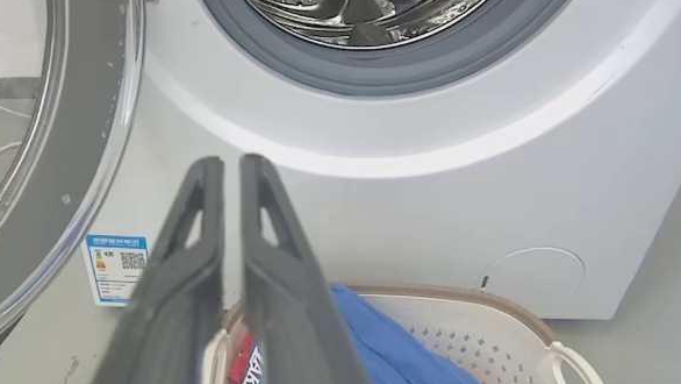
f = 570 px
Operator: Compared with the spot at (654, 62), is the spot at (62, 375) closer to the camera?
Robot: nope
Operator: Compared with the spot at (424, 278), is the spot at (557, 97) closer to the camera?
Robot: yep
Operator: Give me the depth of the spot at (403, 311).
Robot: 58.2cm
